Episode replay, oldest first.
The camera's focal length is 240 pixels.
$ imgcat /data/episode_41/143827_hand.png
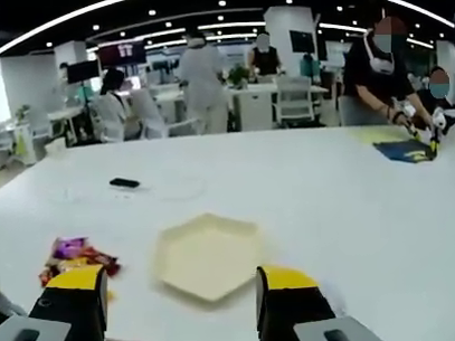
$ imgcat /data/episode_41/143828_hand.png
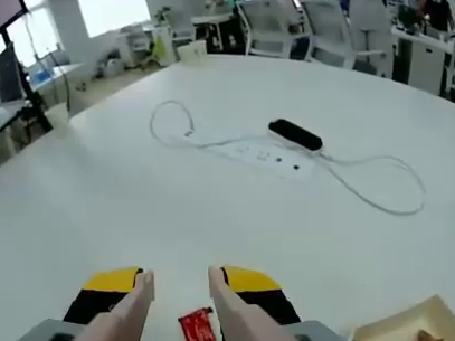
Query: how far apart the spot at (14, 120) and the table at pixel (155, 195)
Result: About 68.0 cm, straight-line.
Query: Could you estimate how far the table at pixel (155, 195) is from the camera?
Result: Estimated at 35.3 cm.
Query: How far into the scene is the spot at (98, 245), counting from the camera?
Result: Somewhere near 28.3 cm.
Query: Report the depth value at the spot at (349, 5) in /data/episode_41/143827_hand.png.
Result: About 396.7 cm.
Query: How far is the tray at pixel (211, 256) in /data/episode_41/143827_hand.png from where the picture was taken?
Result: The depth is 42.9 cm.
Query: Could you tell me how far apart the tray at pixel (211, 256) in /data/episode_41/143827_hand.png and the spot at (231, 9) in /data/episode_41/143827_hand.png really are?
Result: About 570.4 cm, straight-line.
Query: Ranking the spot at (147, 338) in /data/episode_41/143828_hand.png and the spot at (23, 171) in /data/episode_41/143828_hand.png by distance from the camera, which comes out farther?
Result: That would be the spot at (23, 171) in /data/episode_41/143828_hand.png.
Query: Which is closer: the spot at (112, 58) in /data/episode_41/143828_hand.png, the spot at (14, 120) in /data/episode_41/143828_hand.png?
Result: the spot at (14, 120) in /data/episode_41/143828_hand.png
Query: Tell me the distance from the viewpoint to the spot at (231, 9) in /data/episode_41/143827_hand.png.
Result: 460.6 cm or so.
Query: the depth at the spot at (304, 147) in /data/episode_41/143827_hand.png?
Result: The spot at (304, 147) in /data/episode_41/143827_hand.png sits about 93.5 cm away.
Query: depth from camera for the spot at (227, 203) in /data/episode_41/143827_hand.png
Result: The spot at (227, 203) in /data/episode_41/143827_hand.png sits about 60.4 cm away.
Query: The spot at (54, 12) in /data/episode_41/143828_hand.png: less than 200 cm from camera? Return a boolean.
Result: false
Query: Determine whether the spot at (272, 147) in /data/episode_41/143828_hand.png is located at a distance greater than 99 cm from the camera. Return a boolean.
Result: false
